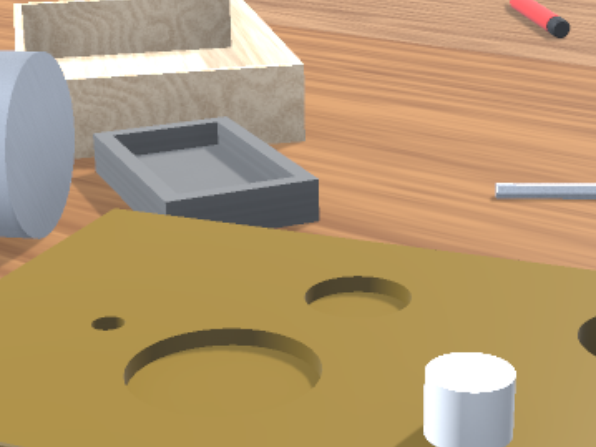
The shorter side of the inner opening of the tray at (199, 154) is 3.7 centimetres.
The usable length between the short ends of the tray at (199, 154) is 6.7 centimetres.
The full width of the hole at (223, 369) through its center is 4.2 centimetres.
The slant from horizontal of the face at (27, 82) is 90°.
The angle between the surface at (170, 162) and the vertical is 90°.
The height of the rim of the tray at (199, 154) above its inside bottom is 0.8 centimetres.
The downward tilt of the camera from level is 20°.
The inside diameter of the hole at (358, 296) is 2.5 centimetres.
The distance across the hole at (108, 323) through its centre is 0.8 centimetres.
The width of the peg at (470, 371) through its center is 1.7 centimetres.
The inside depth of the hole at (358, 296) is 0.4 centimetres.
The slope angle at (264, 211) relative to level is 90°.
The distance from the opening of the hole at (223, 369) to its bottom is 0.4 centimetres.
